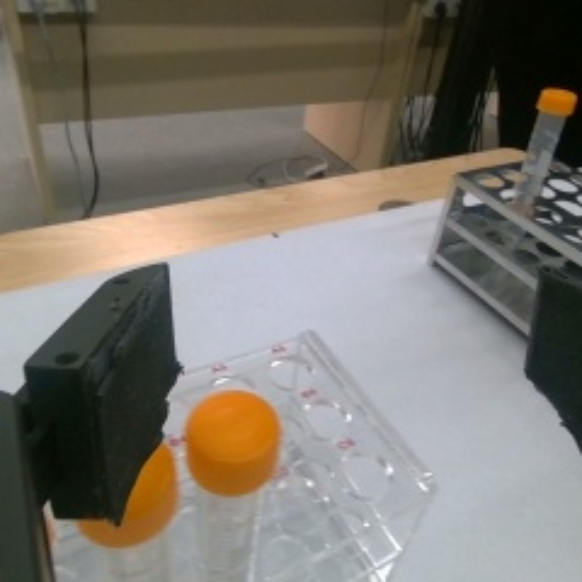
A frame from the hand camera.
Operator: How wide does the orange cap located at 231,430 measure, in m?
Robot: 0.02 m
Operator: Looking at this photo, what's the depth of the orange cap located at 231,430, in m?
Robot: 0.11 m
